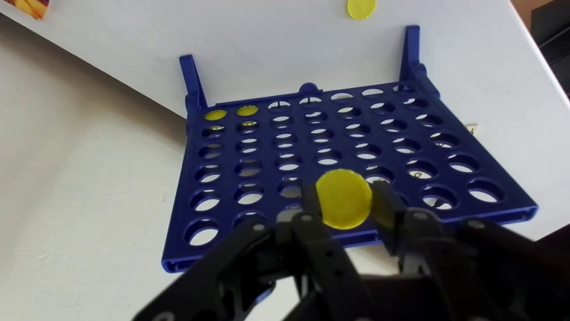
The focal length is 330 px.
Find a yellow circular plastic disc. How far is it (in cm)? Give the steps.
Location: (343, 188)
Opposite edges: (339, 169), (351, 227)
Apparent size = √((351 − 339)² + (227 − 169)²) = 59 px
Actual size ≈ 2.9 cm
Distance = focal length × actual size ÷ apparent size = 330 × 2.9 ÷ 59 = 16.2 cm
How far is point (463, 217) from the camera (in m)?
0.21
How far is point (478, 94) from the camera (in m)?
0.45
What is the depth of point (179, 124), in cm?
44.9
